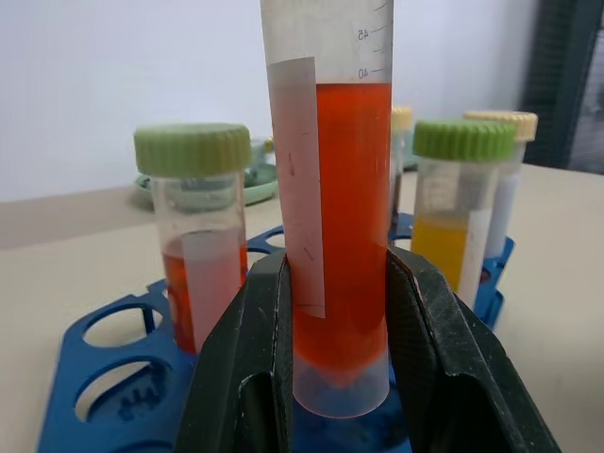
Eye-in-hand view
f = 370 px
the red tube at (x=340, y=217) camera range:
3 inches
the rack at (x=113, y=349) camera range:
5 inches
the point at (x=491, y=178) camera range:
5 inches
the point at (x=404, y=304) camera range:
3 inches
